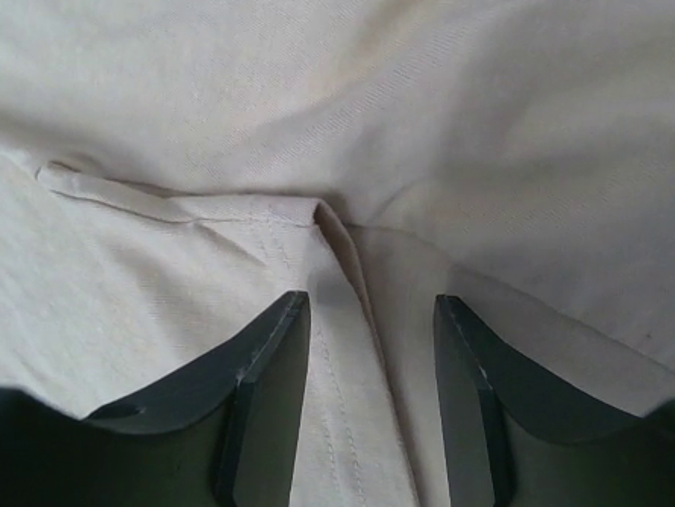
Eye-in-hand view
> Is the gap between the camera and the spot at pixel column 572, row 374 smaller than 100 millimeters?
no
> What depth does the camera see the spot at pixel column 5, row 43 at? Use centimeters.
Somewhere near 20.9 centimeters.
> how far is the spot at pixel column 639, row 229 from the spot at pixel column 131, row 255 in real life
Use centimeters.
~15.2 centimeters
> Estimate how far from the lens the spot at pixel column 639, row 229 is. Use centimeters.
Estimated at 11.5 centimeters.
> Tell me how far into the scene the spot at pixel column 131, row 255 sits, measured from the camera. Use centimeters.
19.8 centimeters or so.
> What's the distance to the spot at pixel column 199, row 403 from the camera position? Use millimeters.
About 78 millimeters.
